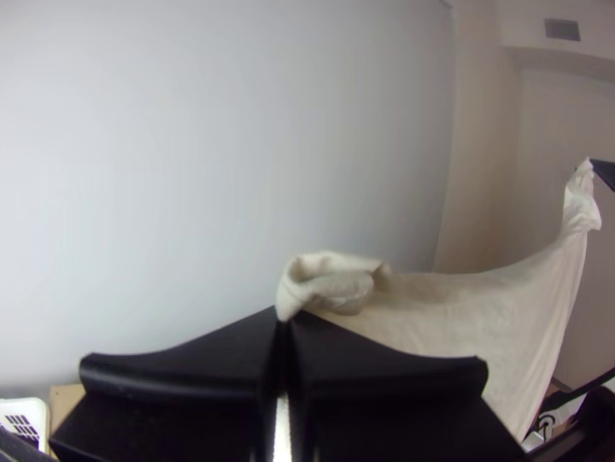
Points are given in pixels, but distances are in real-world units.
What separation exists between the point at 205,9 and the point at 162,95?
0.233m

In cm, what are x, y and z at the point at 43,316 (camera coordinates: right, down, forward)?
(-66.0, 21.5, 49.7)

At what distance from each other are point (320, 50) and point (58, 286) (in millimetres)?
905

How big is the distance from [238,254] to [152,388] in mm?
730

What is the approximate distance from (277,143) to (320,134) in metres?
0.132

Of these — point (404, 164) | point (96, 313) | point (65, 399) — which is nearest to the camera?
point (65, 399)

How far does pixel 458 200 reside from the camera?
49.15 inches

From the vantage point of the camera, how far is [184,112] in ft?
1.875

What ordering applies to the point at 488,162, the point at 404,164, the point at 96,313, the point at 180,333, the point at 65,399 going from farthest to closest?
the point at 488,162
the point at 404,164
the point at 180,333
the point at 96,313
the point at 65,399

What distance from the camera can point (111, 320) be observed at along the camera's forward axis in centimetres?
60.5

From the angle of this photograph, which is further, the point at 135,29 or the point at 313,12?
the point at 313,12

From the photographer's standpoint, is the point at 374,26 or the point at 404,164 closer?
the point at 374,26

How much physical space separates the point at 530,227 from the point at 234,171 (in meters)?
1.894

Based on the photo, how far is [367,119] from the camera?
83.6 cm

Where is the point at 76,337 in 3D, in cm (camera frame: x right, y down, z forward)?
(-59.9, 28.0, 55.8)

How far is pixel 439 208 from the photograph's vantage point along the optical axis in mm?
1173

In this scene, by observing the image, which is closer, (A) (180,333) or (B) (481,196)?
(A) (180,333)

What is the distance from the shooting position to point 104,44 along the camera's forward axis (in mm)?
423

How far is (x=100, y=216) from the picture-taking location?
535 mm

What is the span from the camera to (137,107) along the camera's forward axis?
1.684ft

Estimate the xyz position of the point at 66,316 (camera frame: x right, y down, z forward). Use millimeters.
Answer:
(-601, 217, 533)

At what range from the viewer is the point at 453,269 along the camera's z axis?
1413 millimetres

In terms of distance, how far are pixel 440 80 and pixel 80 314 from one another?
4.651ft
